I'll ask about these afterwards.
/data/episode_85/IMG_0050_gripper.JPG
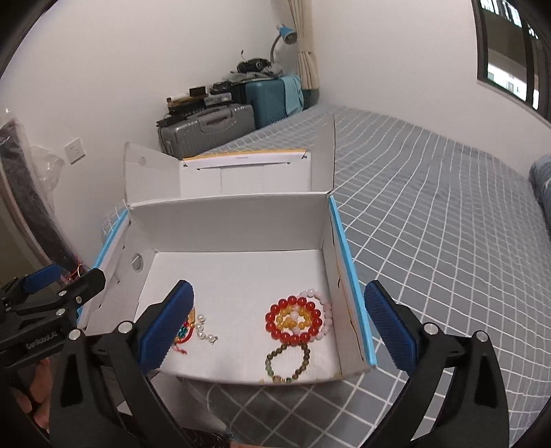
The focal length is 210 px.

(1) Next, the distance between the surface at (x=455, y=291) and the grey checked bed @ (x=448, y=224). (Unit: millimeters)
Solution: 220
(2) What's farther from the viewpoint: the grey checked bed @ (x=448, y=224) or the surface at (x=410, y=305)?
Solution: grey checked bed @ (x=448, y=224)
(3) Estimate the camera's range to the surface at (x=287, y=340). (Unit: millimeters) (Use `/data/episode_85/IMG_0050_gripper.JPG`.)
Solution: 245
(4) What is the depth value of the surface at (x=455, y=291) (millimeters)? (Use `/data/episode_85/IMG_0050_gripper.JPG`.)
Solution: 275
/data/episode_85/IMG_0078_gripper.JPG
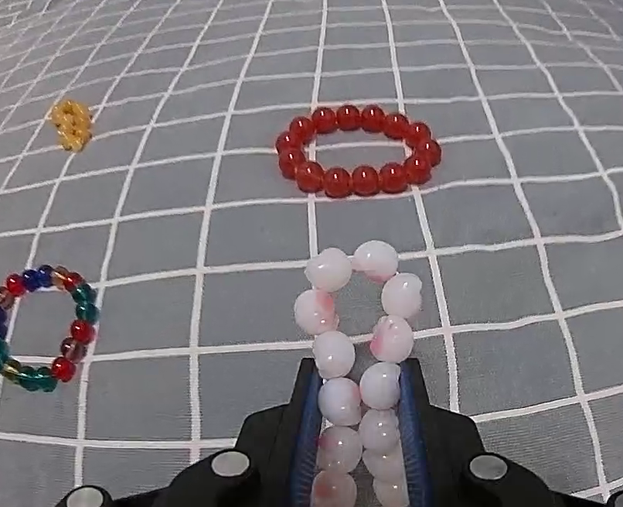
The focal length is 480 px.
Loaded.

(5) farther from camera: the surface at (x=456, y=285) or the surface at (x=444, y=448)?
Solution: surface at (x=456, y=285)
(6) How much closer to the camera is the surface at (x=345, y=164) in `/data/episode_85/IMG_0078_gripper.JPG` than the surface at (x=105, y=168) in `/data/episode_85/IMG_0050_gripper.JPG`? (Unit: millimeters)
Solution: 476
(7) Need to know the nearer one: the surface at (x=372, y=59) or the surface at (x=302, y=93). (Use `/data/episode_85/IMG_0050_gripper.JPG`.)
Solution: surface at (x=372, y=59)
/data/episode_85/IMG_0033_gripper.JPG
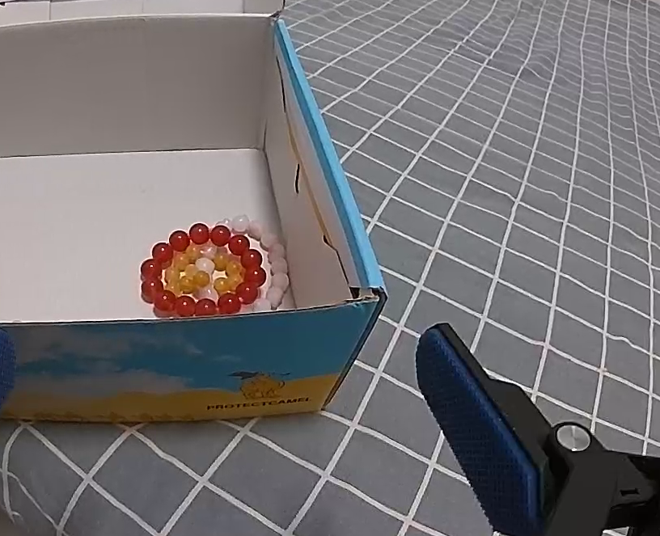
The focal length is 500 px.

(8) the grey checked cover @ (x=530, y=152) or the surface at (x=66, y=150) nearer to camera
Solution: surface at (x=66, y=150)
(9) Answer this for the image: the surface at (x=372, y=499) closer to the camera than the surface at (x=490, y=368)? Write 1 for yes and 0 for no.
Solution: 1
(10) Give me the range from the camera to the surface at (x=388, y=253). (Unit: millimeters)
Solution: 351
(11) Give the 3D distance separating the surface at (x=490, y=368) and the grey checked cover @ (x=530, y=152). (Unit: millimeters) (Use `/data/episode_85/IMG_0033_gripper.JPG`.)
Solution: 282
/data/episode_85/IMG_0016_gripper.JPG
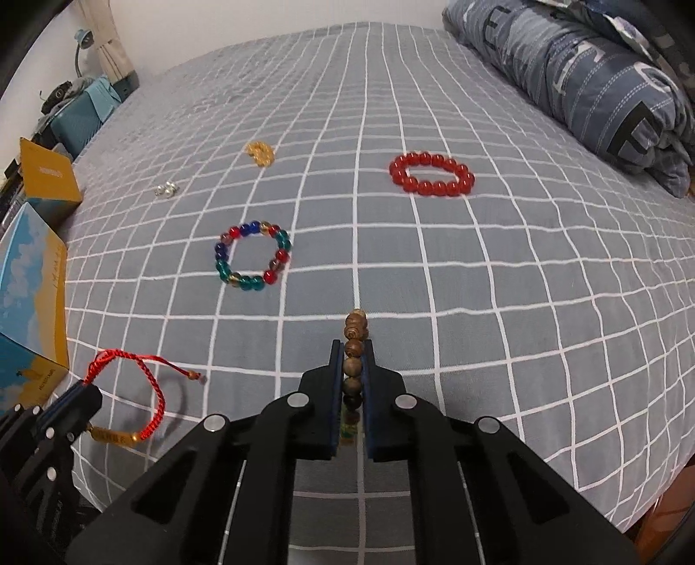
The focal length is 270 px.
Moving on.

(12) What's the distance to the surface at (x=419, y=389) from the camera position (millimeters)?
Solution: 143
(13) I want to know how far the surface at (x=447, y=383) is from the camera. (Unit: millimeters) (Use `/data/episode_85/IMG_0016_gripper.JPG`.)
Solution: 144
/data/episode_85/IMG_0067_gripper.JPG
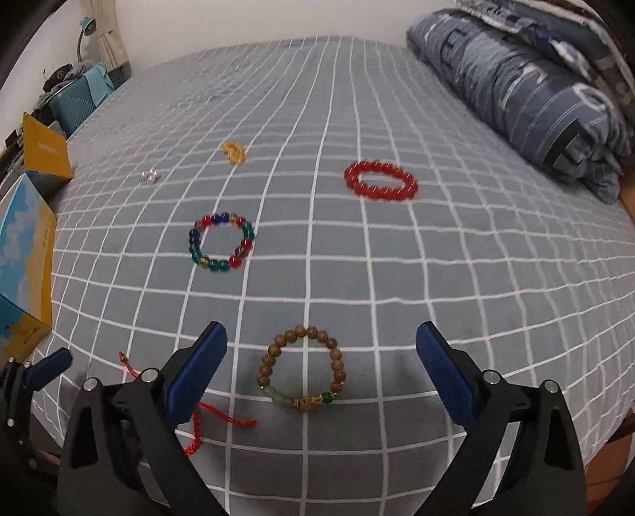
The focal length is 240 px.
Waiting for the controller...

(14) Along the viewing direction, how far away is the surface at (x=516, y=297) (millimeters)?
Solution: 175
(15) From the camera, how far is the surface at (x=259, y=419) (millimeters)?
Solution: 129
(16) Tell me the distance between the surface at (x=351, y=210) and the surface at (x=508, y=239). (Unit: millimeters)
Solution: 175
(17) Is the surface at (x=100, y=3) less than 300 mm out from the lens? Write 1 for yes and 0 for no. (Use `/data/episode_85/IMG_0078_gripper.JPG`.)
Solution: 0
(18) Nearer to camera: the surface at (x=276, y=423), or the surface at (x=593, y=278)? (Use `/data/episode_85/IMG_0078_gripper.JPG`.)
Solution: surface at (x=276, y=423)
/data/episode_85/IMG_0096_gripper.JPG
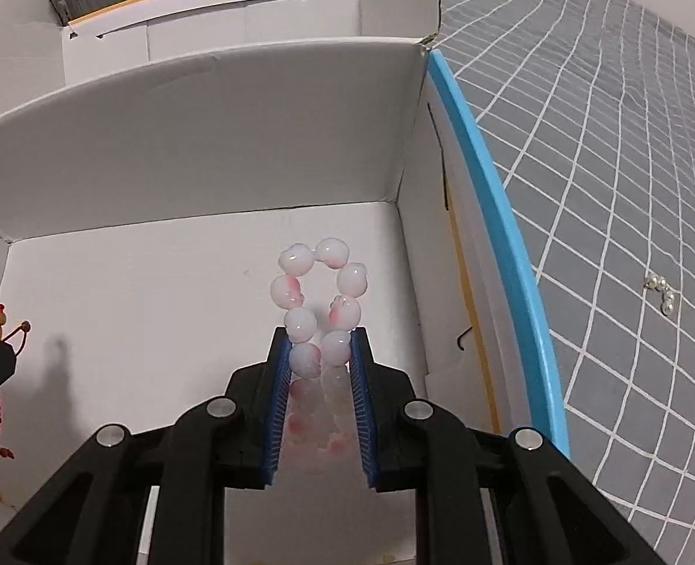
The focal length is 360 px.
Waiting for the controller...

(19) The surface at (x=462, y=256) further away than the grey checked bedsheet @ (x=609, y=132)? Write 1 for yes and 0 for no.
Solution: 0
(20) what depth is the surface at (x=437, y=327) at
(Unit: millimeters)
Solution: 168
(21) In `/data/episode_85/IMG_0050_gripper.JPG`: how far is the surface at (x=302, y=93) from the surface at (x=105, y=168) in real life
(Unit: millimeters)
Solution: 1174
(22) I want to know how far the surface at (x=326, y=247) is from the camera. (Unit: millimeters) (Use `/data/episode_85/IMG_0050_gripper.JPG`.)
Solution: 324
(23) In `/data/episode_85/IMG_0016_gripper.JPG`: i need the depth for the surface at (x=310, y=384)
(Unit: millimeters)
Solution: 88
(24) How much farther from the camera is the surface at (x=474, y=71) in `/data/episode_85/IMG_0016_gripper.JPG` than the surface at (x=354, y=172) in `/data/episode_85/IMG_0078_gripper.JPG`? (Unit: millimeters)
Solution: 269
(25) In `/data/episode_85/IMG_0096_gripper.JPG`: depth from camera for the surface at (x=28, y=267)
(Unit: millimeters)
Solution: 203
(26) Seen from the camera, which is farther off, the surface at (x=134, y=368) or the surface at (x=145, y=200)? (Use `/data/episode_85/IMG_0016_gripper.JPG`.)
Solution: surface at (x=145, y=200)
